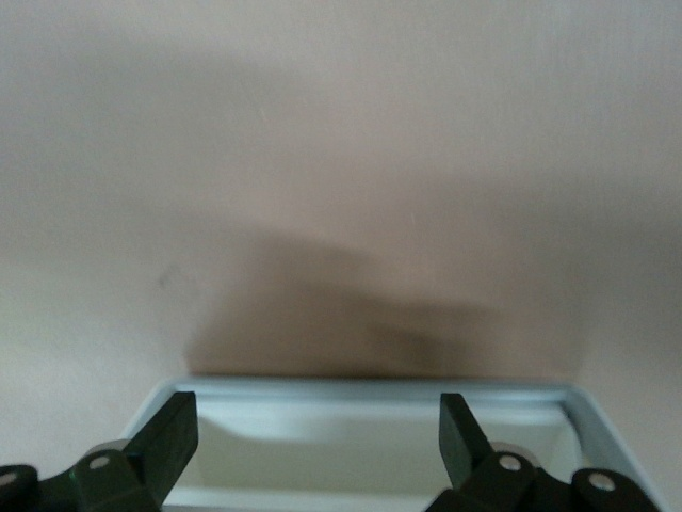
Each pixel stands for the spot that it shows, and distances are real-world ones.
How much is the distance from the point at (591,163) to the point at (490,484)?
17.5 cm.
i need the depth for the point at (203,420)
28.0 cm.
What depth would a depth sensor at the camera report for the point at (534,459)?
26.5 cm.
